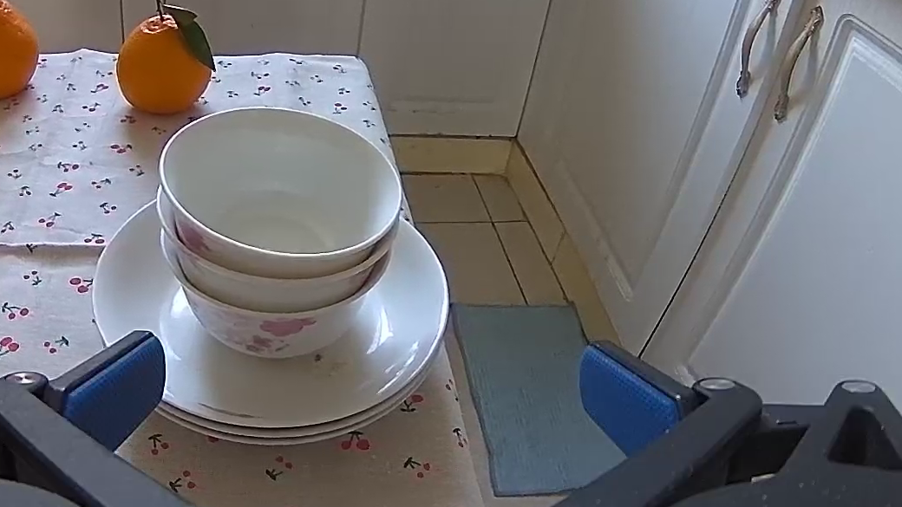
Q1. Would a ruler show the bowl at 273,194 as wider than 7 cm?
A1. Yes

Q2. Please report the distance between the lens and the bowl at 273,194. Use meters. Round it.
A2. 0.32

